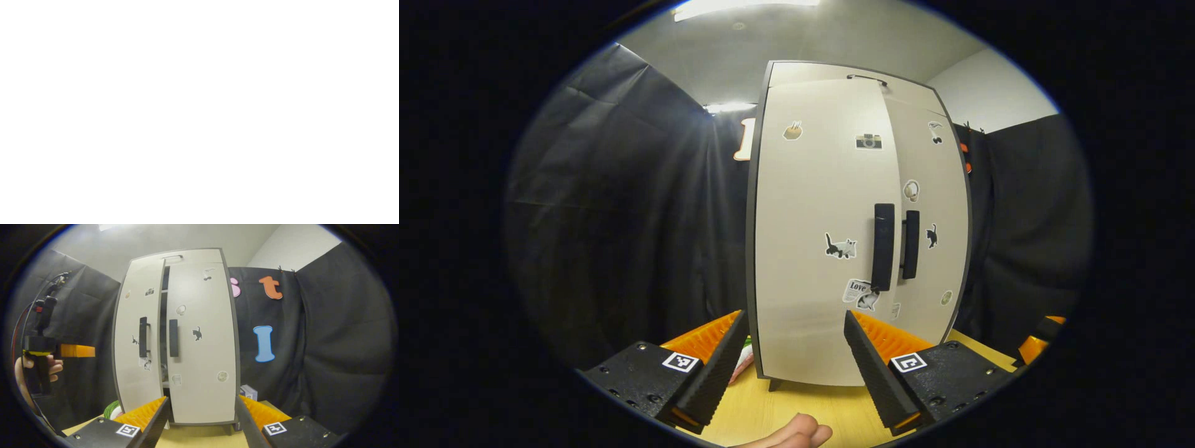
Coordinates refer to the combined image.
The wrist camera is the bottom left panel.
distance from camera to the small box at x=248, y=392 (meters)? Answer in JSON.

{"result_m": 0.501}

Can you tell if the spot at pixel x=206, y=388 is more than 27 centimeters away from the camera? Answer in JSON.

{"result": true}

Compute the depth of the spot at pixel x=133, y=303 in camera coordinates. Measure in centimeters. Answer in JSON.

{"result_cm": 48.7}

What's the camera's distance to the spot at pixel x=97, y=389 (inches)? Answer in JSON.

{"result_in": 23.4}

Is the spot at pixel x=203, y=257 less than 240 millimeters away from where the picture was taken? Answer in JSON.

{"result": false}

